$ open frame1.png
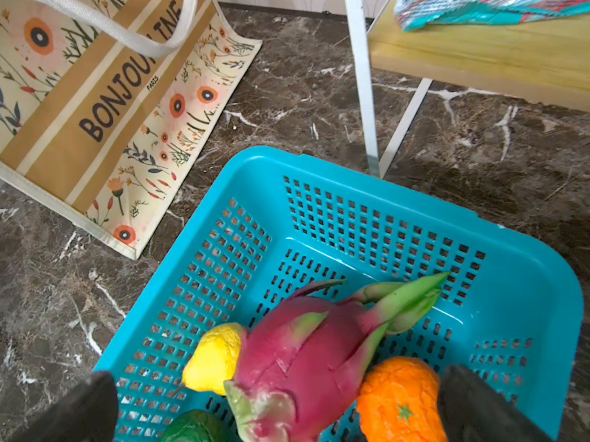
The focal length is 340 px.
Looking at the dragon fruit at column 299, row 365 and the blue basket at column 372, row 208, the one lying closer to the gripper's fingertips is the dragon fruit.
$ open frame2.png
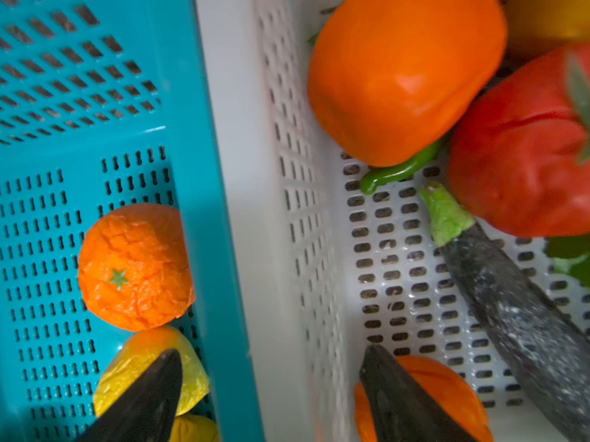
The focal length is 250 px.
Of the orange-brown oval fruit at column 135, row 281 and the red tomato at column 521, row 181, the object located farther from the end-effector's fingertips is the red tomato.
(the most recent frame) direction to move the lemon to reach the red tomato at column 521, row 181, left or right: right
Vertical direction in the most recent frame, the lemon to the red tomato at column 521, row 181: up.
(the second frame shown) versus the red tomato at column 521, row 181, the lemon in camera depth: farther
